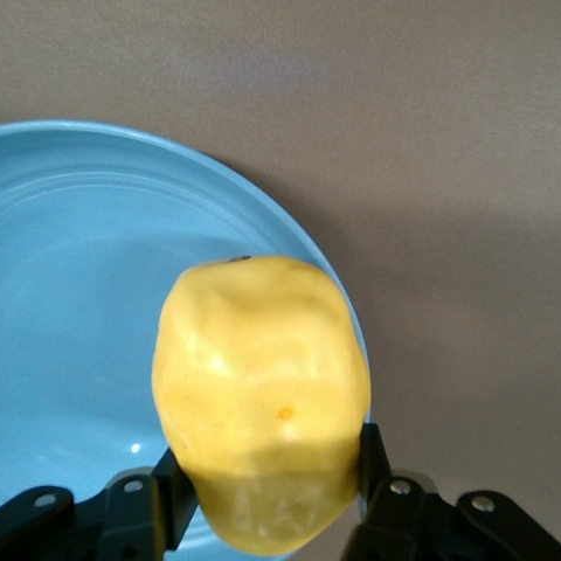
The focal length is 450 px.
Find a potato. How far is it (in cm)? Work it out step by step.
Location: (260, 385)
Opposite edges: (165, 433), (368, 371)
Size in pixels = sqrt((368 - 165)**2 + (433 - 371)**2) = 212 px
Physical size ~ 6.1 cm
Distance from the camera = focal length * physical size / size in pixels = 450 * 6.1 / 212 = 12.9 cm
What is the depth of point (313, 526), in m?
0.130
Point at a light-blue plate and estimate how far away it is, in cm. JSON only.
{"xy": [42, 292], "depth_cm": 17.5}
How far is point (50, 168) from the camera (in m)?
0.155
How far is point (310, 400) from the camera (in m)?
0.124
